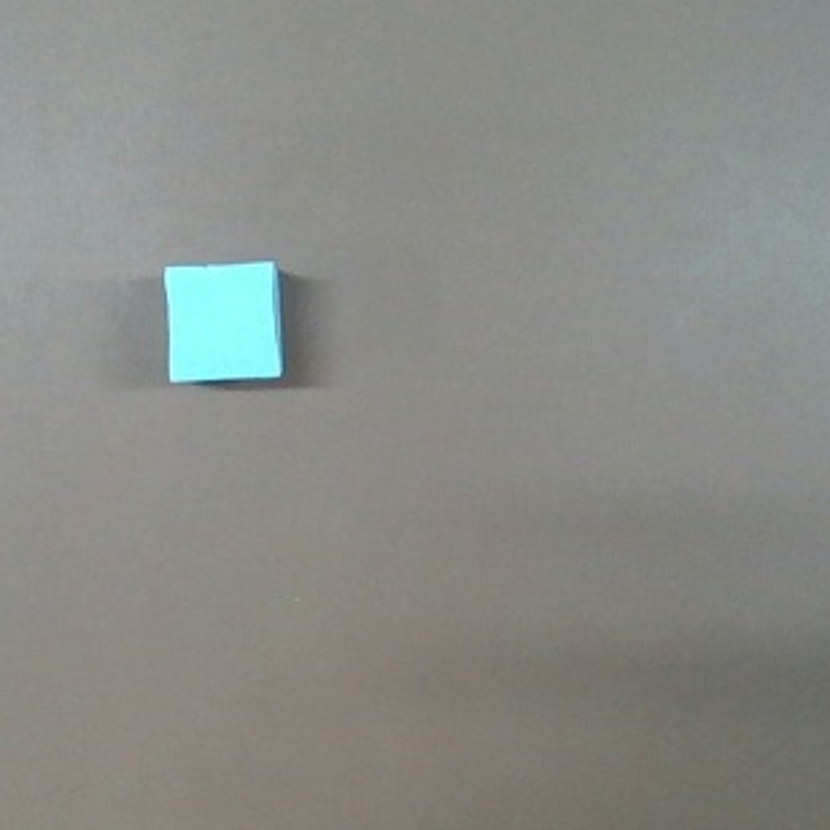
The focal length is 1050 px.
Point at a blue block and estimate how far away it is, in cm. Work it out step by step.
Position in the image: (225, 324)
Edge pixels: (224, 265), (228, 384)
Span in pixels = √((228 - 224)² + (384 - 265)²) = 119 px
True span ≈ 6.3 cm
Depth = focal length · true span / span in pixels = 1050 · 6.3 / 119 = 55.6 cm
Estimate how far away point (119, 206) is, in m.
0.60
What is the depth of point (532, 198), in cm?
59.3
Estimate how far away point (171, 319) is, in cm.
56.4
